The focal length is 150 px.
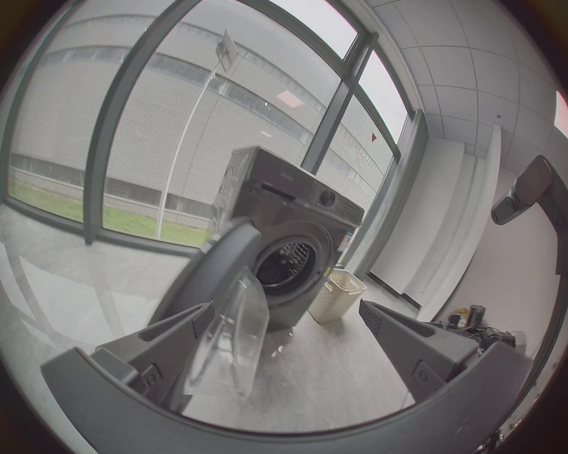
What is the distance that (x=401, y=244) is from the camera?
7.321ft

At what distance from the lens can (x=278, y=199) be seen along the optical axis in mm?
448

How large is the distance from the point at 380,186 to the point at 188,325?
100.86 inches

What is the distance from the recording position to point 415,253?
6.705ft

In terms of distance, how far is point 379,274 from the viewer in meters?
2.42

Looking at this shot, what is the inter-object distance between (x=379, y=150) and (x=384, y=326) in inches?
90.39

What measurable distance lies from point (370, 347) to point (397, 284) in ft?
5.91

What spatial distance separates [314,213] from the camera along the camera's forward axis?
0.53 m

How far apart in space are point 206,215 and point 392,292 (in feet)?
9.70

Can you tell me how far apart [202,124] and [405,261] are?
317.0 cm

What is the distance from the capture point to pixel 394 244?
91.48 inches

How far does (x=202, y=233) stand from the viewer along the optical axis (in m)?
1.13

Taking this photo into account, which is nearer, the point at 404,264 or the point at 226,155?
the point at 226,155

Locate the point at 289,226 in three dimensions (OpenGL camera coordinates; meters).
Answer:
(0.019, 0.002, -0.516)

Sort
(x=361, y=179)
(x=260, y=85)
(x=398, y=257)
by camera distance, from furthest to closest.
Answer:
(x=398, y=257) → (x=361, y=179) → (x=260, y=85)

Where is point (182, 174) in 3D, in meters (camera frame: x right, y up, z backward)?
(-0.678, 0.350, -0.885)

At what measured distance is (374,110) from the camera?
130.3 centimetres

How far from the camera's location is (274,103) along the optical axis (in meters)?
0.95

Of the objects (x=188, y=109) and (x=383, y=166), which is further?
(x=383, y=166)

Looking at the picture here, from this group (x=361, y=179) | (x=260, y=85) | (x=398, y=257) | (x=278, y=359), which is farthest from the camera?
(x=398, y=257)

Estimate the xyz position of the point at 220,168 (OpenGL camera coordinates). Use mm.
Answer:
(-441, 411, -994)

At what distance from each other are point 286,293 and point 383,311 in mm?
673

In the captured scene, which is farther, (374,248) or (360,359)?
(374,248)
